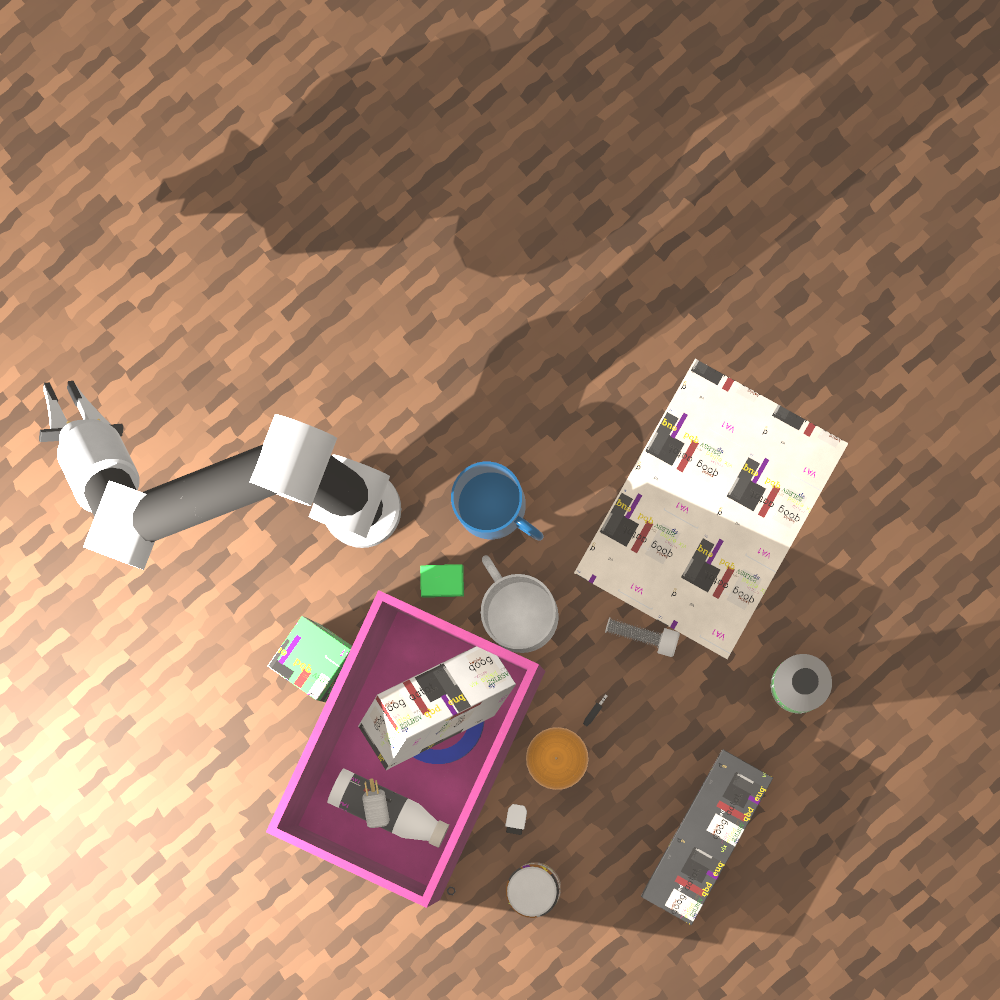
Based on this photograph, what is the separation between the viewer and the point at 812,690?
3520 millimetres

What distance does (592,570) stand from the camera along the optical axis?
3714 millimetres

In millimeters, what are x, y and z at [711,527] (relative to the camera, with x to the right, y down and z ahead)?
(253, 33, 3711)

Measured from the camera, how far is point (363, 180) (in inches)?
148.43

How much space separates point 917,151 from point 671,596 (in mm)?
615

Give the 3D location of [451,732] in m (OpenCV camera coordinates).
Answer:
(-0.057, 0.272, 3.619)

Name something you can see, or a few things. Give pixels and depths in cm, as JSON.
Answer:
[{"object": "box", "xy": [706, 837], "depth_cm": 360.5}, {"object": "charger", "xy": [375, 806], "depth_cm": 362.4}]

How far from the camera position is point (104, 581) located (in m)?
3.741

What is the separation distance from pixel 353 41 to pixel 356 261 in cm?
27.2

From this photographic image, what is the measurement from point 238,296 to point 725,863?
90.1cm

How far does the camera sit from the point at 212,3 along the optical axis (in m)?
3.799

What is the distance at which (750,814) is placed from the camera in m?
3.605

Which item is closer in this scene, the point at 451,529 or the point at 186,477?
the point at 186,477

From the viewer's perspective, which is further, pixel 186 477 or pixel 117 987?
pixel 117 987

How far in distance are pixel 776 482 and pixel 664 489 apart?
13.4cm

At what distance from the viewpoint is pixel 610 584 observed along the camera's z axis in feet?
12.175

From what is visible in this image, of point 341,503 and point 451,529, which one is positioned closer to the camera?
point 341,503

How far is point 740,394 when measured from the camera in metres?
3.724
